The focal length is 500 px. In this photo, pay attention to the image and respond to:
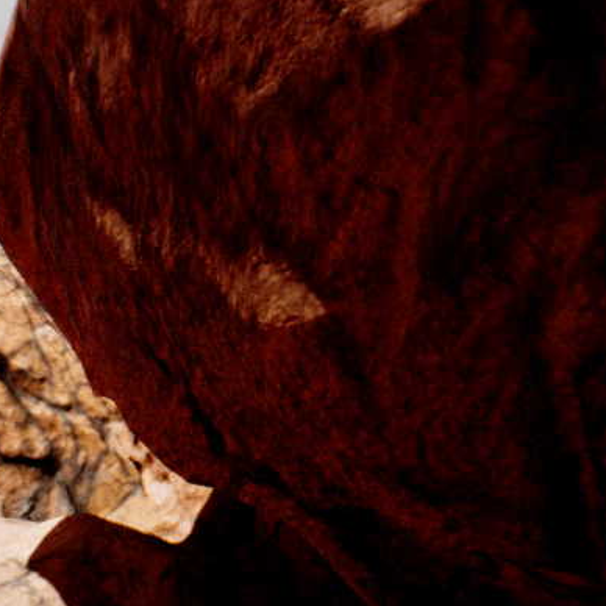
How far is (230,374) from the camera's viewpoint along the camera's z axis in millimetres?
4467

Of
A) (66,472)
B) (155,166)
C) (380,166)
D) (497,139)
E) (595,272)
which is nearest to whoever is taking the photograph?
(595,272)

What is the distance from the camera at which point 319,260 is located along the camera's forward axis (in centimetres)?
336

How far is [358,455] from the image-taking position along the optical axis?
3.76 meters

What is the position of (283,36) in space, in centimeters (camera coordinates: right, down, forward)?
(-12, -165, 312)

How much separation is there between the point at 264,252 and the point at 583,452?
2.40 meters

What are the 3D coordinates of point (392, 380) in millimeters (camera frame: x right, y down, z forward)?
(612, 530, 3397)

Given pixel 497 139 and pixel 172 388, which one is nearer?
pixel 497 139

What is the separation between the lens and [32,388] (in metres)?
24.5

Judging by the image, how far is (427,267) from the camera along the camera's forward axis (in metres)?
2.98

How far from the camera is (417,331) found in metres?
3.17

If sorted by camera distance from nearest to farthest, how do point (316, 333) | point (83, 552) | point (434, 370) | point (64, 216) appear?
point (434, 370)
point (316, 333)
point (64, 216)
point (83, 552)

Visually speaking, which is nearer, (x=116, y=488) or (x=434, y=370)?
(x=434, y=370)

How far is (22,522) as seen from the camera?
16.1 meters

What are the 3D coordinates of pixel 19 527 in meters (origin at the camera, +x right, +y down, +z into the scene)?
(-8.99, 7.12, 15.79)

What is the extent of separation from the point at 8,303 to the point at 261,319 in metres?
27.0

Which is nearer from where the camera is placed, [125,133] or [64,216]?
[125,133]

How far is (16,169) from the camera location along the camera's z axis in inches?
265

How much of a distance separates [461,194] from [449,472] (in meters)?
1.95

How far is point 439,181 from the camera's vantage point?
2.80 meters

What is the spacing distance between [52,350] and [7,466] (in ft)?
22.0

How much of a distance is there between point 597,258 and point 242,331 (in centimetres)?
236

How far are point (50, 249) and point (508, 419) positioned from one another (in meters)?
6.09
